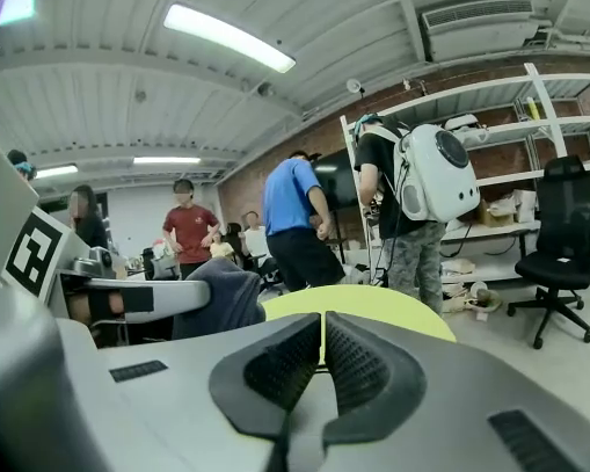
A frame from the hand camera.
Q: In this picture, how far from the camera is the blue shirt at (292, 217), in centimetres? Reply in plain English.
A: Seen from the camera, the blue shirt at (292, 217) lies at a depth of 108.9 cm.
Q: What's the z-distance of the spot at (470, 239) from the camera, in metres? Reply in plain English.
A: The spot at (470, 239) sits 1.509 m from the camera.
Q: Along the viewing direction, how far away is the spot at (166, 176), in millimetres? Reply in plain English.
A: Looking through the camera, the spot at (166, 176) is about 4312 mm away.
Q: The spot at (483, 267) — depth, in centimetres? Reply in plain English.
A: From where the picture was taken, the spot at (483, 267) is about 116.7 cm away.
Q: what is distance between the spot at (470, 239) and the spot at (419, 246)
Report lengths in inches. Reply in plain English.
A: The spot at (419, 246) lies at a distance from the spot at (470, 239) of about 65.3 in.
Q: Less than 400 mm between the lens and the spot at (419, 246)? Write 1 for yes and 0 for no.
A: 0
